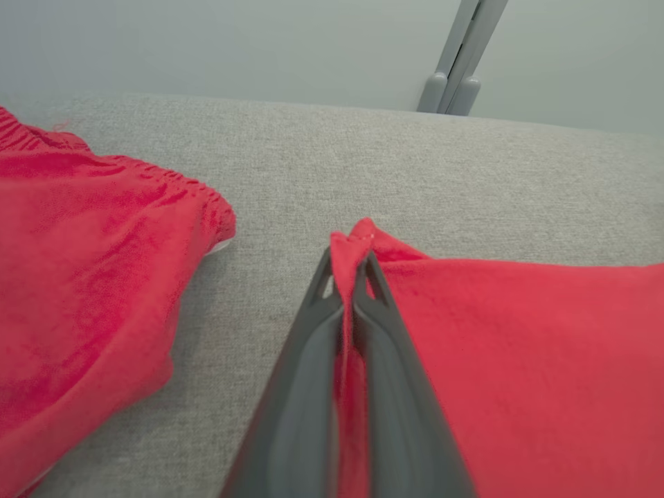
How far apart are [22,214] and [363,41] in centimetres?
58.7

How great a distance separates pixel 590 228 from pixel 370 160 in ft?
0.507

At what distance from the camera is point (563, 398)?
0.136 m

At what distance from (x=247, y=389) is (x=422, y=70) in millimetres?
639

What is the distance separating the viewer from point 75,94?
243mm

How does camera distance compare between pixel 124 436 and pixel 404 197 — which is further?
pixel 404 197

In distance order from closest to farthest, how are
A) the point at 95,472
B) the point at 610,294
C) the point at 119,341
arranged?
the point at 119,341
the point at 95,472
the point at 610,294

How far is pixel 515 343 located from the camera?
0.147 metres

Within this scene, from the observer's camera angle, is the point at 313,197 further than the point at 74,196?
Yes

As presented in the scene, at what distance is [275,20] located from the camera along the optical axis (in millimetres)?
510

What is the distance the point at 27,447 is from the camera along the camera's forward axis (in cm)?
8.3

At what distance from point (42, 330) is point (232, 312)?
0.230 feet

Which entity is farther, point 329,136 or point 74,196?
point 329,136

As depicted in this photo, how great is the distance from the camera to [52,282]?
0.091 metres

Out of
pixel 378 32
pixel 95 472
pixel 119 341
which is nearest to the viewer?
pixel 119 341

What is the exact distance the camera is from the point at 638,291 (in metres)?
0.178

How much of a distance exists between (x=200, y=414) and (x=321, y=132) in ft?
0.631

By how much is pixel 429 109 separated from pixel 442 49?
11.3 cm

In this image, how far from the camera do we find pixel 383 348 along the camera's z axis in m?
0.071

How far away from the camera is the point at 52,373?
0.089 m

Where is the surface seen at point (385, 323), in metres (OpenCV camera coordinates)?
(0.012, 0.017, 0.076)

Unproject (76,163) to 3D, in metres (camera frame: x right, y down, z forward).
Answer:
(-0.088, -0.029, 0.114)

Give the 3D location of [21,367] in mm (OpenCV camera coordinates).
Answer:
(-83, 32, 89)
